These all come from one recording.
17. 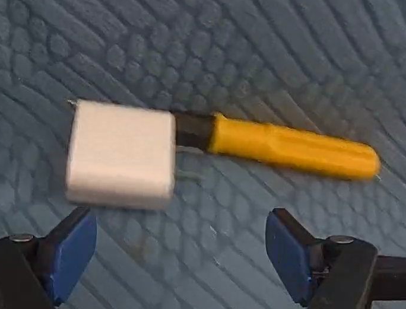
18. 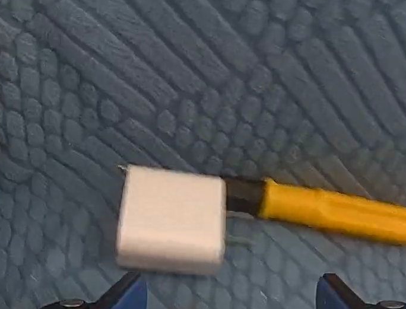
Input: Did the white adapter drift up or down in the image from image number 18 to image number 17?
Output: Up
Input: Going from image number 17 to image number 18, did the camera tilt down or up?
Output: Up
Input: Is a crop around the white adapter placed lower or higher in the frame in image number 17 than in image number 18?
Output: Higher
